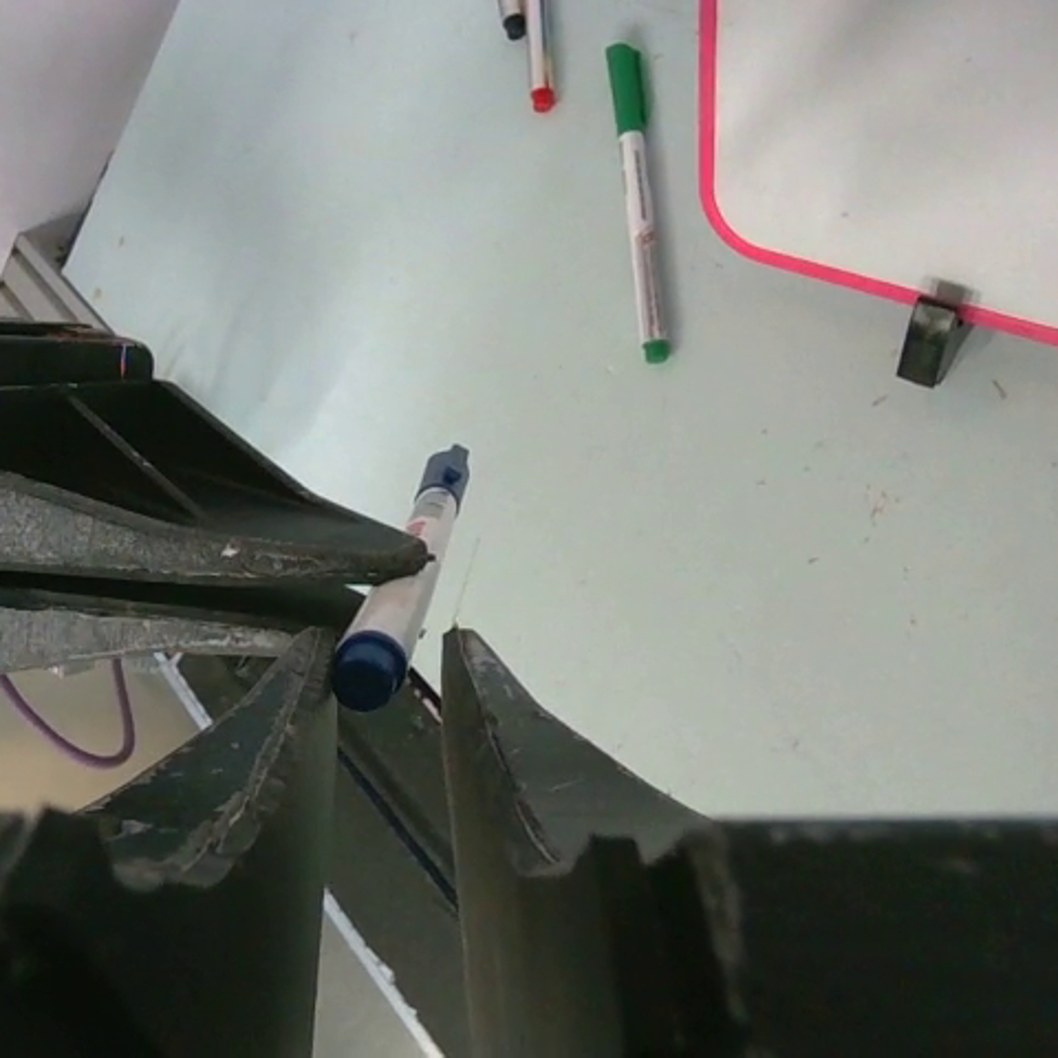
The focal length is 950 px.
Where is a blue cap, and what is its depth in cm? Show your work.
Pixel: (369, 660)
Edges: (340, 644), (391, 696)
Apparent size = √((391 − 340)² + (696 − 644)²) = 73 px
Physical size ≈ 1.0 cm
Depth = focal length × physical size ÷ apparent size = 950 × 1.0 ÷ 73 = 13.0 cm
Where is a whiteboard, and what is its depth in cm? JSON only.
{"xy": [1050, 153], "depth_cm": 26.0}
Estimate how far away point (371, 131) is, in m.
0.510
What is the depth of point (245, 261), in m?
0.569
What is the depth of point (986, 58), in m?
0.257
